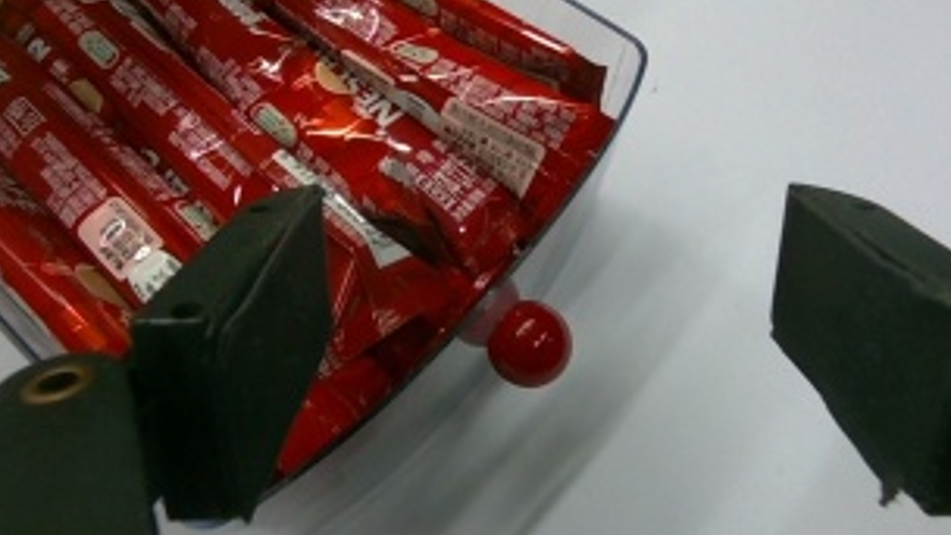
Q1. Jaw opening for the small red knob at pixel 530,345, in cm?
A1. 1.5

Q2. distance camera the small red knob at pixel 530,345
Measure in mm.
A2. 134

